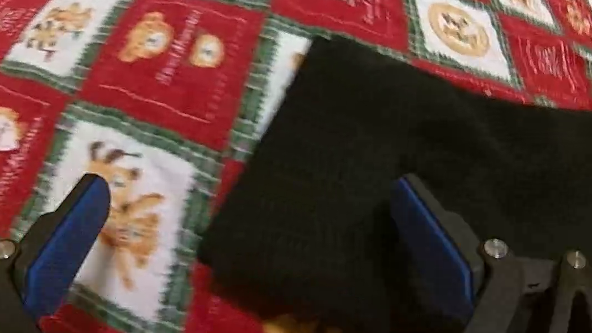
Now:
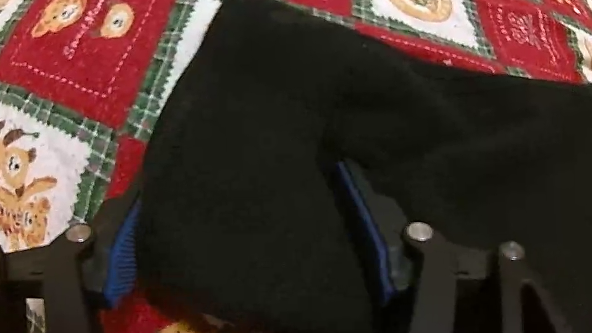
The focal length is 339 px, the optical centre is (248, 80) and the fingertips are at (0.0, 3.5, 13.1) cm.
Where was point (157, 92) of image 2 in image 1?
[252, 118]
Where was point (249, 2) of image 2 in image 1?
[339, 45]
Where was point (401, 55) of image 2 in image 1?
[455, 89]
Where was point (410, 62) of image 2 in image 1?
[460, 95]
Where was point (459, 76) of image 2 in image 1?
[502, 107]
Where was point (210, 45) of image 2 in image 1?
[304, 80]
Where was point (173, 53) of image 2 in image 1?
[264, 83]
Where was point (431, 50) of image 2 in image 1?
[474, 83]
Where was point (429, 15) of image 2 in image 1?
[470, 50]
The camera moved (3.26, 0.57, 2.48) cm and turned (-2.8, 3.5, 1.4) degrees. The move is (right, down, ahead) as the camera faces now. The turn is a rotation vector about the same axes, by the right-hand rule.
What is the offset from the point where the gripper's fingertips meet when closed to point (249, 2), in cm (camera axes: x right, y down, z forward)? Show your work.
Same point in image 1: (339, 45)
Lens distortion: small
Corrected for the turn = (339, 45) rotated by (2.8, -3.5, -1.4) degrees = (317, 27)
Parallax in x = 317 - 249 = 68 px
Pixels from centre = 317 - 248 = 69 px
Depth = (focal length * move right - pixels from centre * move ahead) / parallax = (339 * 3.26 - 69 * 2.48) / 68 = (1105.14 - 171.12) / 68 = 934.02 / 68 = 13.7 cm
Right of the camera = (x - centre x) * depth / focal length = (249 - 248) * 13.7 / 339 = 0.0 cm
Down from the camera = (y - centre y) * depth / focal length = (2 - 80) * 13.7 / 339 = -3.2 cm
Offset = (right, down, depth) - fingertips = (0.0, -3.2, 13.7) - (0.0, 3.5, 13.1) = (0.0, -6.7, 0.6) cm
Between the fingers? no
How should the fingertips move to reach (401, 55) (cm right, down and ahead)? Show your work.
Same point in image 1: (455, 89)
Lens distortion: too large to triangulate
Depth ~ 14.3 cm
Right of the camera ~ 7.0 cm
Down from the camera ~ -1.2 cm
Offset = (right, down, depth) - fingertips = (7.0, -1.2, 14.3) - (0.0, 3.5, 13.1) = (7.0, -4.7, 1.2) cm
Between the fingers? no
